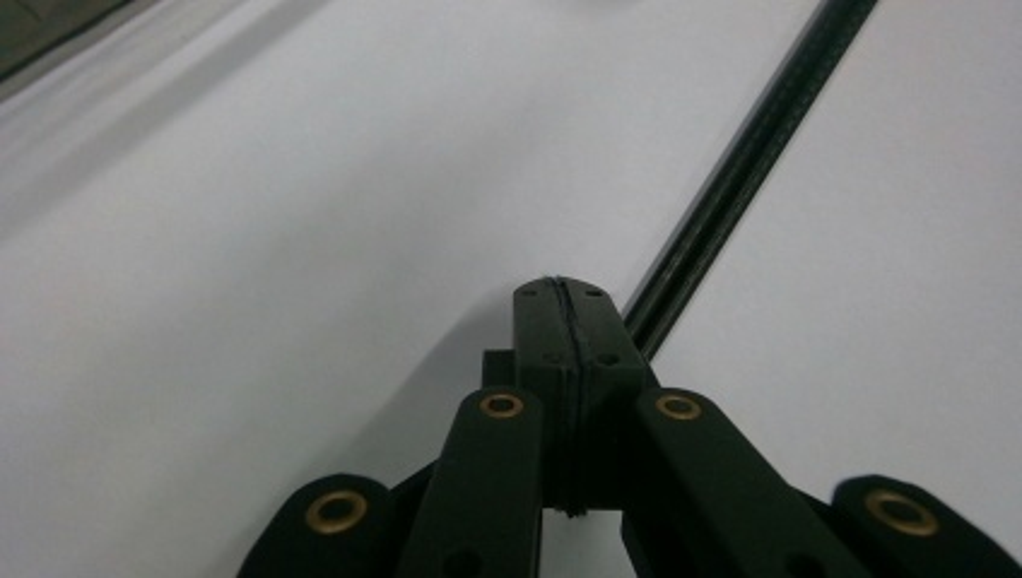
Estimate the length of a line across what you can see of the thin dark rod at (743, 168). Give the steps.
Real size ≈ 1.2 cm
Edges: (724, 156), (763, 181)
Size in the image = sqrt((763 - 724)^2 + (181 - 156)^2) = 46 px
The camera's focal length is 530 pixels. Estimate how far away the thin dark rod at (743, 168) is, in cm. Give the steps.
Distance = focal length * real size / size in the image = 530 * 1.2 / 46 = 13.8 cm
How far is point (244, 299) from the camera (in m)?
0.115
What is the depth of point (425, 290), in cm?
11.8
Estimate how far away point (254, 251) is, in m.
0.119
